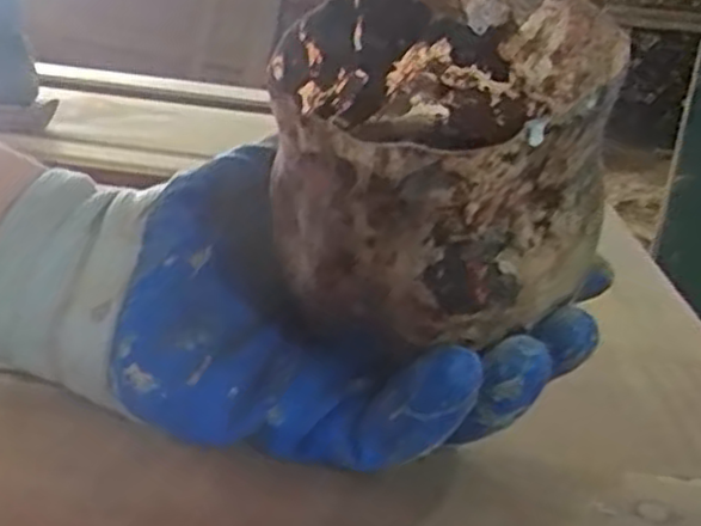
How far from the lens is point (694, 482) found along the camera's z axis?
261 millimetres

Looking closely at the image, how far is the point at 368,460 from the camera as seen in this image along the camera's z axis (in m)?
0.24

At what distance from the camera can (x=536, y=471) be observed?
25.6cm

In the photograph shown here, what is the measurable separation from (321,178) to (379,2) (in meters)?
0.07

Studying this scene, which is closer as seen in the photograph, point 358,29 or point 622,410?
point 358,29

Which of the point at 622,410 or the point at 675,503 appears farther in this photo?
the point at 622,410

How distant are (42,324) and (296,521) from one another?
0.318ft

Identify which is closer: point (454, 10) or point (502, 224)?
point (502, 224)

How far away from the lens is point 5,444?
0.802ft

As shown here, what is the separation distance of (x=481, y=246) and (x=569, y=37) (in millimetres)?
72

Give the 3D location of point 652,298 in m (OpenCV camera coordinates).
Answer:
(0.146, 0.017, 0.416)

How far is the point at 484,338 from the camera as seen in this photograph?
0.22 m

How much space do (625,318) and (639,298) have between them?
3.1 cm

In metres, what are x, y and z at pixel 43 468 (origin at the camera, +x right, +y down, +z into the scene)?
(-0.083, 0.055, 0.235)

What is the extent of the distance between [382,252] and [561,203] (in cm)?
4.7

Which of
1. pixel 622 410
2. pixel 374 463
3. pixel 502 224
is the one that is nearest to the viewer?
pixel 502 224

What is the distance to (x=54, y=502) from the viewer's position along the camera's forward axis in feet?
0.72

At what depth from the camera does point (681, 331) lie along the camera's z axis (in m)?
0.38

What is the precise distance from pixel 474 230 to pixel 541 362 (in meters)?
0.04

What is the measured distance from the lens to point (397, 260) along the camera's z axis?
21.0 cm

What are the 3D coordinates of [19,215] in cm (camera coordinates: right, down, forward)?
(-10.1, -1.4, 26.1)

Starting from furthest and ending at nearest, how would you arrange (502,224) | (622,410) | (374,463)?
(622,410), (374,463), (502,224)

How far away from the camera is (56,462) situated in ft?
0.78
